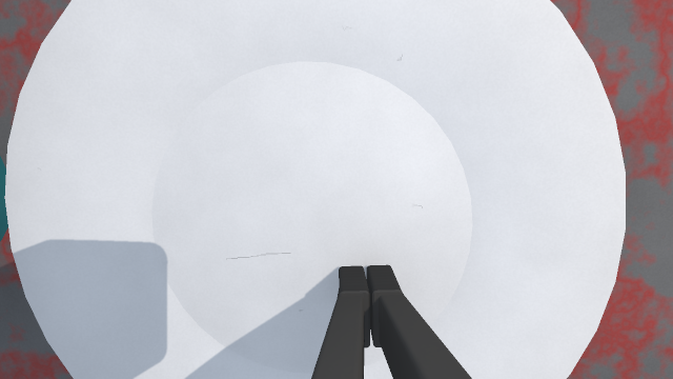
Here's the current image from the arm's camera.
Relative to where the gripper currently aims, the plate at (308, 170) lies 2.2 centimeters left and 4.6 centimeters up.
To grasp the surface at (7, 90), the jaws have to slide left.
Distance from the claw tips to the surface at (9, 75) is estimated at 15.8 centimeters.
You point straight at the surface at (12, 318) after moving 15.1 centimeters left and 1.9 centimeters down.
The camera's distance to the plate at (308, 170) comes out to 12.4 centimeters.
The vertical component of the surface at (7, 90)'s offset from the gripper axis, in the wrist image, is 7.6 centimeters up.
